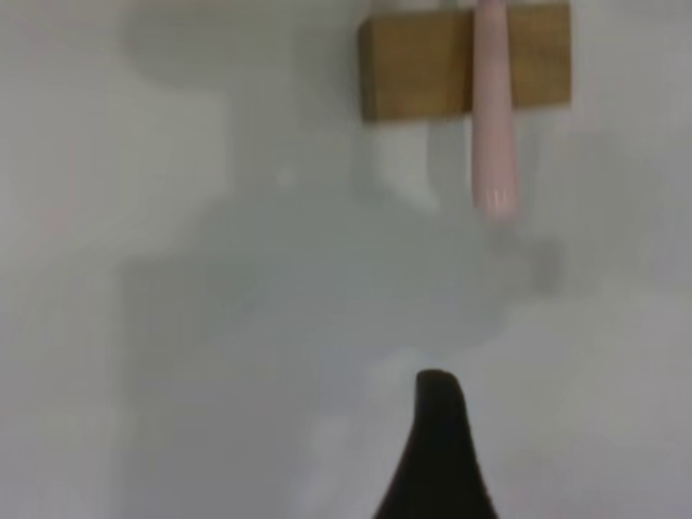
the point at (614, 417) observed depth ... 292 mm
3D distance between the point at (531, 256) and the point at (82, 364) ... 186 mm
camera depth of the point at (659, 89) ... 267 mm
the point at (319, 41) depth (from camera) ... 249 mm
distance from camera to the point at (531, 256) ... 275 mm
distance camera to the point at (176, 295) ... 262 mm
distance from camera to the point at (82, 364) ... 263 mm
